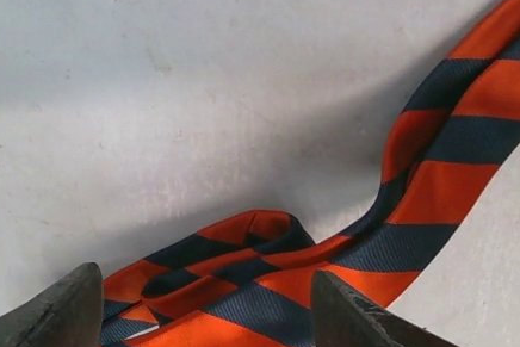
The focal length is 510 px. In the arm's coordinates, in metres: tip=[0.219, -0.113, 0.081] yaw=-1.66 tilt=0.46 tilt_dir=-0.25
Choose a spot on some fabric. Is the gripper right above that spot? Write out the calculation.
Fabric: pixel (211, 301)
Where the gripper would land: (189, 187)
Gap right in the picture ~ 0.006 m
Gap up in the picture ~ -0.033 m
Picture right, in the arm's axes = (cos(yaw), sin(yaw)) = (cos(-1.66), sin(-1.66)) = (-0.089, -0.996)
Picture up, in the arm's axes = (-sin(yaw), cos(yaw)) = (0.996, -0.089)
Move = gap right * picture right + gap up * picture up = 0.006 * (-0.089, -0.996) + (-0.033) * (0.996, -0.089) = (-0.033, -0.003) m
Goal = tip + move = (0.219, -0.113) + (-0.033, -0.003) = (0.186, -0.116) m
Length of the move = sqrt((-0.033)**2 + (-0.003)**2) = 0.033 m
Lined up (within 0.02 m)? 0.033 >= 0.02, so no
